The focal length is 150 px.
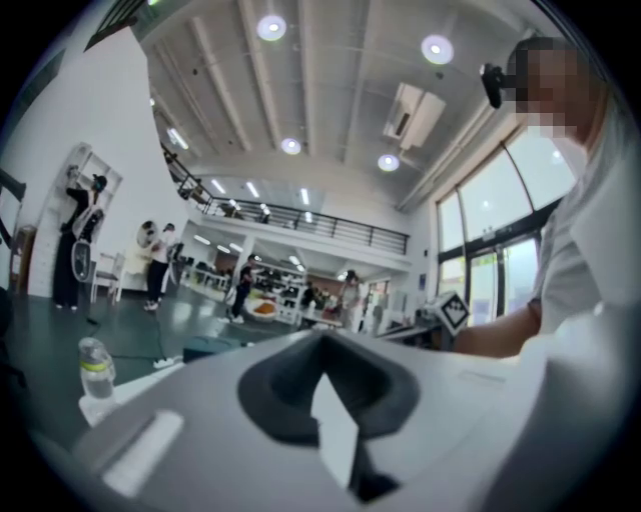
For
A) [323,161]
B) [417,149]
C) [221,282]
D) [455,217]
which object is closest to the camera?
[455,217]

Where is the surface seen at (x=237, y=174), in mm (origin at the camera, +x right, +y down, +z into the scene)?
(-3507, -3417, 5322)

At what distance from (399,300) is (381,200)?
353.8 cm

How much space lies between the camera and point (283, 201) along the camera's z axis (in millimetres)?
8153

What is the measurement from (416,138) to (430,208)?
201.3 centimetres

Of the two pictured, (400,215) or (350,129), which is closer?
(350,129)

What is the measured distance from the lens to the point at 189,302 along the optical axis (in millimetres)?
2981

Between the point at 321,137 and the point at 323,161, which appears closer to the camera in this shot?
the point at 321,137

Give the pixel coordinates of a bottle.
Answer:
[96,368]

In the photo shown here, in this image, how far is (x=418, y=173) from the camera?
4.497 metres

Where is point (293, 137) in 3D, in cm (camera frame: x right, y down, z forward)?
(-109.6, -457.3, 484.0)

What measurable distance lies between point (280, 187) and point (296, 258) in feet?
11.969

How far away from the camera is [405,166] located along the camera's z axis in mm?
4468

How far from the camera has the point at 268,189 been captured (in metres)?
7.323

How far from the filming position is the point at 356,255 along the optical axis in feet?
14.730

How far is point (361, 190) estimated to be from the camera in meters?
5.173

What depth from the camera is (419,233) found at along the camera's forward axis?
4.241 metres

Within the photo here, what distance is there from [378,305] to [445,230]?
339.8cm
